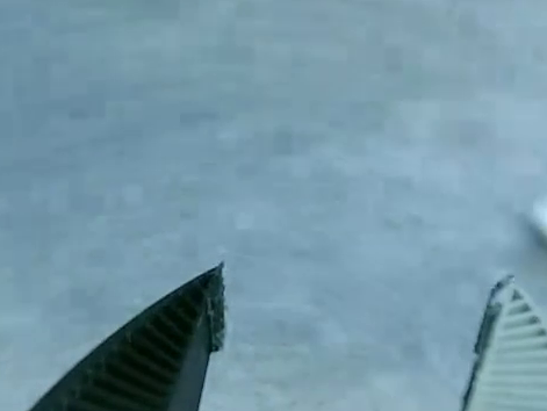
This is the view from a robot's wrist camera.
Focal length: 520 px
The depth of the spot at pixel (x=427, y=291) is 187 millimeters.
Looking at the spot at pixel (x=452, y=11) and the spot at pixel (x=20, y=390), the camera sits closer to the spot at pixel (x=452, y=11).
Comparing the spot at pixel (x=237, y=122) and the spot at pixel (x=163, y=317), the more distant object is the spot at pixel (x=237, y=122).
